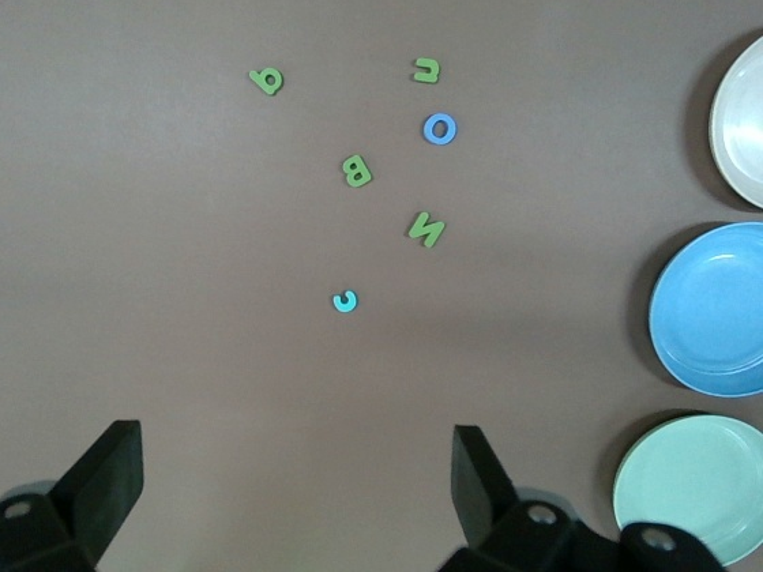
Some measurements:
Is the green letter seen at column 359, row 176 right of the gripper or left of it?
right

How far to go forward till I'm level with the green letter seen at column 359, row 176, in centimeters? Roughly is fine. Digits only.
42

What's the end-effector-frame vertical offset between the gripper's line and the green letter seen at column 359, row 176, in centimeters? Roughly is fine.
up by 11

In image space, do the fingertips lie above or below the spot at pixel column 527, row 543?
above

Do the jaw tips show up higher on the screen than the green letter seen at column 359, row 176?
no

